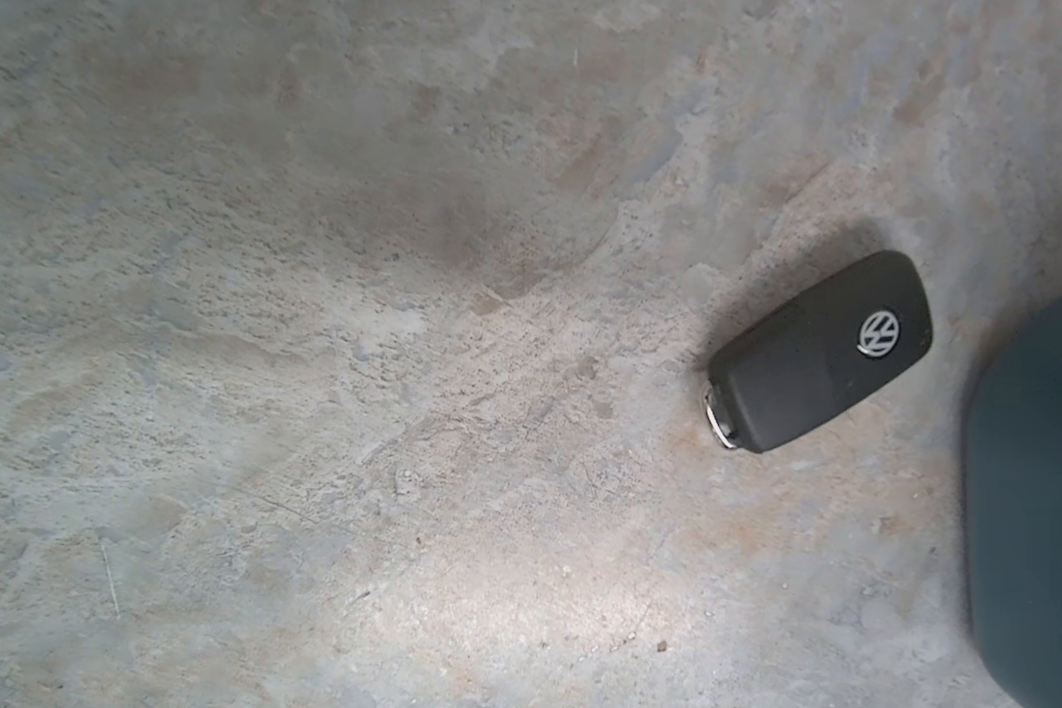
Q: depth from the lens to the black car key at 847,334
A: 160 mm.
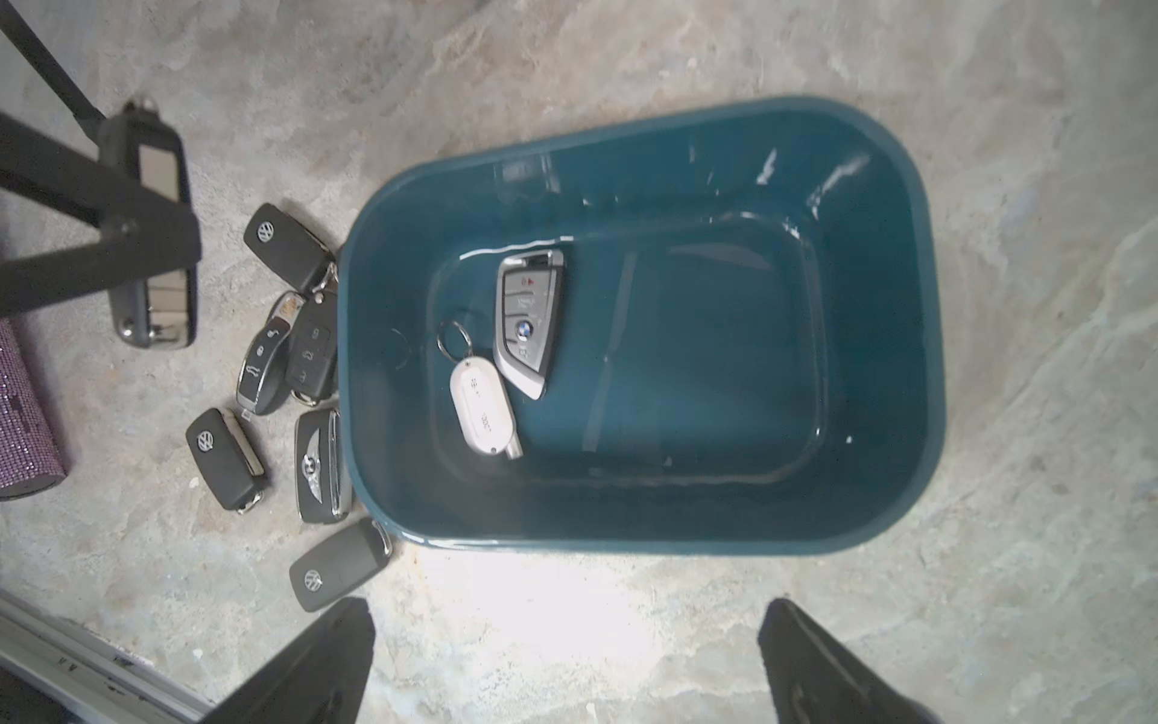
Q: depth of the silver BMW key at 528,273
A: 232 mm.
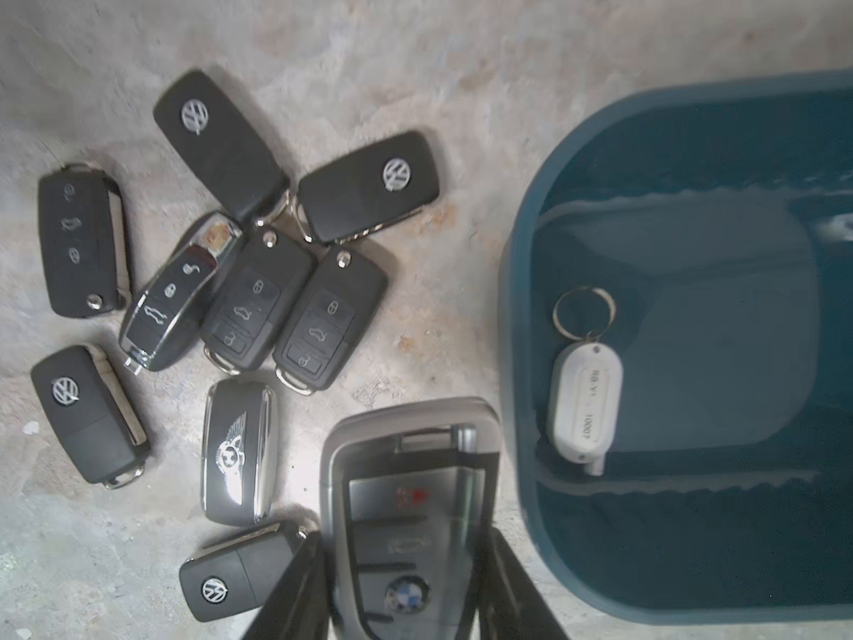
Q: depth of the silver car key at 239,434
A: 175 mm.
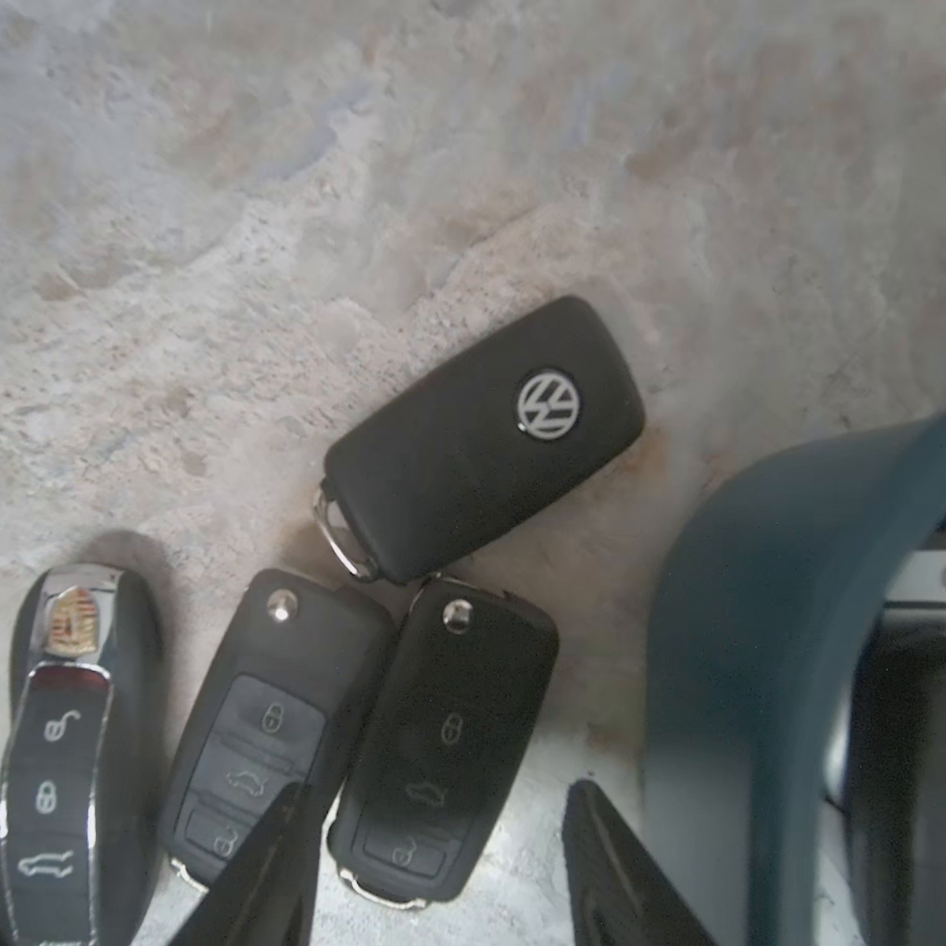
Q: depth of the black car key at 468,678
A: 108 mm.
